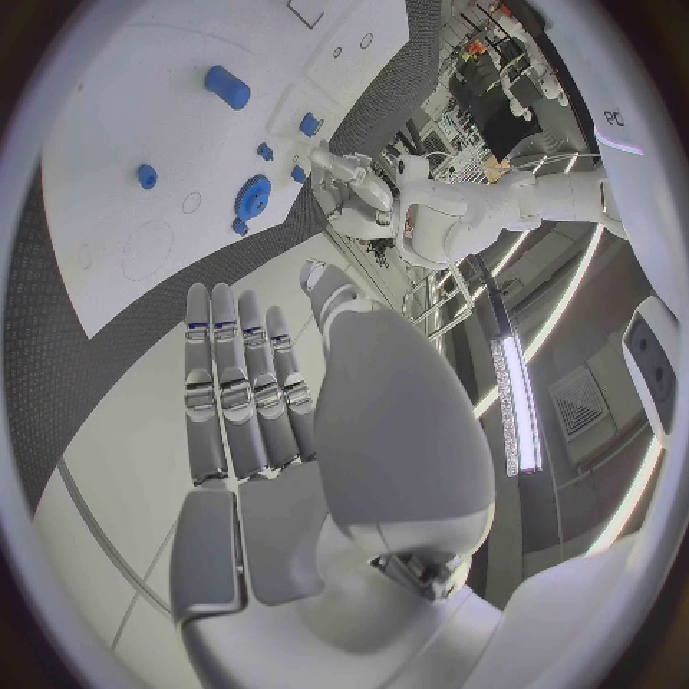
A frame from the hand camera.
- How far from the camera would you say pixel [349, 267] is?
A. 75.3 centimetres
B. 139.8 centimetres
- B.
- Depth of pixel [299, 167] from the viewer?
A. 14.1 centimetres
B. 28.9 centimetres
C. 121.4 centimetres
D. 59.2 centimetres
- B.
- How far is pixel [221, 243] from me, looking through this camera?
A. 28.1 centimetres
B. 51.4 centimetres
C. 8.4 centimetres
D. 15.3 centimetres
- A.
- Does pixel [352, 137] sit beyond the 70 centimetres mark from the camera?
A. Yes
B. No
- B.
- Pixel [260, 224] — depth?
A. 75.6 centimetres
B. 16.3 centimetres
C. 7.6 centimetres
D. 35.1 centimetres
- D.
